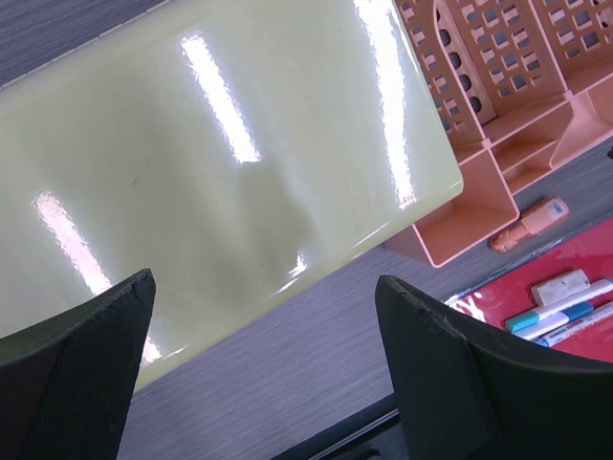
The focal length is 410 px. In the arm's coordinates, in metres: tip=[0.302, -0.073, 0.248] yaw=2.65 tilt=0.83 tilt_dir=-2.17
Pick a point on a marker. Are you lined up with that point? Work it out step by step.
Marker: at (597, 288)
Going straight down, the gripper lands at: (258, 261)
Offset right in the picture ≈ 0.359 m
Offset up in the picture ≈ -0.056 m
Picture right, in the arm's axes = (cos(yaw), sin(yaw)) = (cos(2.65), sin(2.65)) = (-0.882, 0.472)
Picture up, in the arm's axes = (-sin(yaw), cos(yaw)) = (-0.472, -0.882)
Move = offset right × picture right + offset up × picture up = 0.359 × (-0.882, 0.472) + (-0.056) × (-0.472, -0.882) = (-0.290, 0.219) m
New position = tip + move = (0.302, -0.073) + (-0.290, 0.219) = (0.012, 0.146) m
Distance to move = √((-0.290)² + 0.219²) = 0.363 m
Lined up (within 0.02 m)? 0.363 ≥ 0.02, so no
